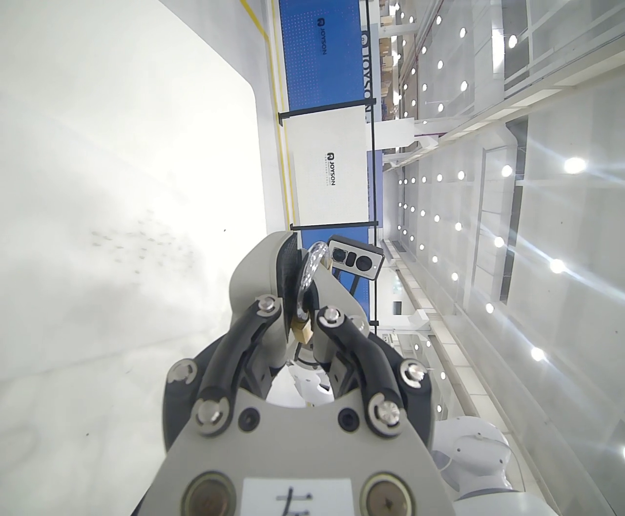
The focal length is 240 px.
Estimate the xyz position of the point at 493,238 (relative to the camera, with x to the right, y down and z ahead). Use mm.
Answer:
(3925, -397, 4692)

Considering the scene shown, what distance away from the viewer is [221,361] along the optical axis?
7.2 cm

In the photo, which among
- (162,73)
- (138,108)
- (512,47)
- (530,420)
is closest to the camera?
(138,108)

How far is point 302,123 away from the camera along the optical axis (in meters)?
2.82

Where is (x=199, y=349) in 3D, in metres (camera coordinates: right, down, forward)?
(-0.165, 0.145, 0.364)

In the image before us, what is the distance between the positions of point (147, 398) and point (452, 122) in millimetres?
6485

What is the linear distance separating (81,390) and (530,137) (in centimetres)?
576.4

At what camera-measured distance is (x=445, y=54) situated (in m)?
4.92

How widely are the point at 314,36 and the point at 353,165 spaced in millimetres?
1469

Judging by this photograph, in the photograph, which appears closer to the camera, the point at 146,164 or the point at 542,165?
the point at 146,164

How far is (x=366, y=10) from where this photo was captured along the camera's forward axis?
2.31 metres

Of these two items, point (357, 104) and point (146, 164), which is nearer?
point (146, 164)

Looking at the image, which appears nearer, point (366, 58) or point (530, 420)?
point (366, 58)

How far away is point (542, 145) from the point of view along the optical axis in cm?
349.6

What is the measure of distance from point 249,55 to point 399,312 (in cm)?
648.6

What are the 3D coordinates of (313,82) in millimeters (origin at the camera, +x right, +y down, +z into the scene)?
(106, -2029, 2644)

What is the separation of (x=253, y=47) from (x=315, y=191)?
5.236ft

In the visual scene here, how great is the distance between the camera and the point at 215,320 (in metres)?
0.41

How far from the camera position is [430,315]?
20.917 ft

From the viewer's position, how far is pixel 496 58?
12.085ft

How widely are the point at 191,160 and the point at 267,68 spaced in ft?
9.31

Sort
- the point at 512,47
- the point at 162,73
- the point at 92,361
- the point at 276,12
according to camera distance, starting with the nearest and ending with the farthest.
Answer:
the point at 92,361, the point at 162,73, the point at 276,12, the point at 512,47

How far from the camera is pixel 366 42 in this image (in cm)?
242.5
